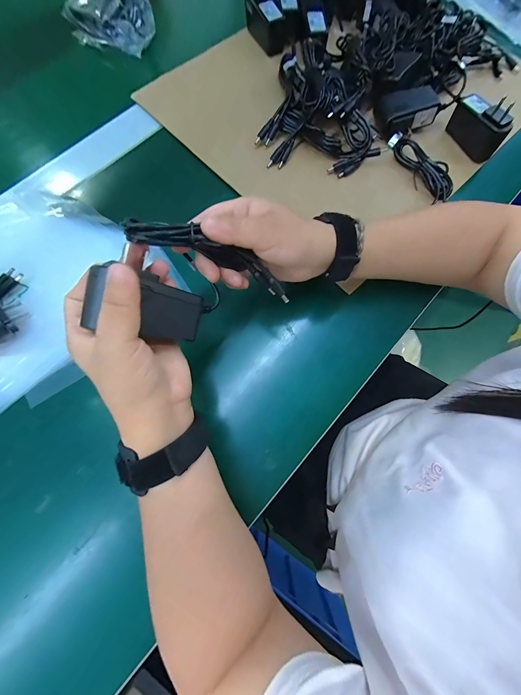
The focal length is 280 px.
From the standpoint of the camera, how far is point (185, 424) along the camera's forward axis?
215 mm

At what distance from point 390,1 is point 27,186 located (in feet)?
1.843

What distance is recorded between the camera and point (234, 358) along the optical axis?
0.355 meters

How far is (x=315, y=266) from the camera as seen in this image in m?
0.247

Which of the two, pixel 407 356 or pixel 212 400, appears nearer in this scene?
pixel 212 400

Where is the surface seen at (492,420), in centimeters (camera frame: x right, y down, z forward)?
(17.5, 5.5, 19.1)

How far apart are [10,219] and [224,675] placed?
17.90 inches

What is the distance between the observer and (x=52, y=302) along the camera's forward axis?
31.3 cm

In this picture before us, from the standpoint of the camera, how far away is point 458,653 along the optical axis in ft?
0.398

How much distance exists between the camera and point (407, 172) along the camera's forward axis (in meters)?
0.345

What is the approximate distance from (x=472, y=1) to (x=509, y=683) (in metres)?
0.829

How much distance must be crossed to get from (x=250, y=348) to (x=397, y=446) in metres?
0.201

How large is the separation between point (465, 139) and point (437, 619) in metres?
0.503

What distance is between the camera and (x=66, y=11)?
1.391ft

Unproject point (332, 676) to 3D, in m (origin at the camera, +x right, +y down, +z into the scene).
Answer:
(0.044, 0.191, 0.157)

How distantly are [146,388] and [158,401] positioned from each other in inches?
0.51

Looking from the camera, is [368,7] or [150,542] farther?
[368,7]

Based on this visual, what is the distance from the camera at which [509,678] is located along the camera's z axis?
0.106 m

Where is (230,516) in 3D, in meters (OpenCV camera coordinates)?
(-0.024, 0.154, 0.256)

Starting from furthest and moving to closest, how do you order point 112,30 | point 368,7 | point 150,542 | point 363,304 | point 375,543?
1. point 112,30
2. point 368,7
3. point 363,304
4. point 150,542
5. point 375,543

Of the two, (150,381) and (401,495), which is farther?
(401,495)

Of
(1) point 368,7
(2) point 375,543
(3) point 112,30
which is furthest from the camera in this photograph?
(3) point 112,30

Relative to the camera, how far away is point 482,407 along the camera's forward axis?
0.201 m
